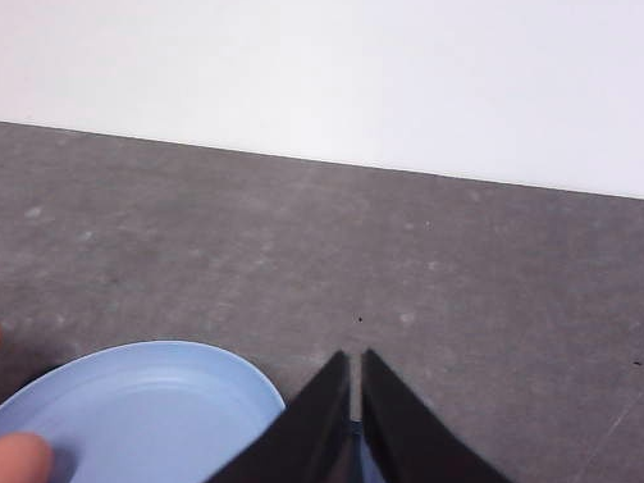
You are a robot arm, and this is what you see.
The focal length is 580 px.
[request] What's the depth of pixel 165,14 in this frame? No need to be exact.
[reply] Roughly 71 centimetres.
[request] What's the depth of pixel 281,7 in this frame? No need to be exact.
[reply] Roughly 67 centimetres.
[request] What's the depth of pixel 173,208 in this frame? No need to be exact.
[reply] Roughly 65 centimetres.
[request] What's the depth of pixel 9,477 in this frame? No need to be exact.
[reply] Roughly 33 centimetres.
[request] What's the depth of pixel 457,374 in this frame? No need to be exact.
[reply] Roughly 45 centimetres.
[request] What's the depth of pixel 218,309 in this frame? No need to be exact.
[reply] Roughly 51 centimetres.
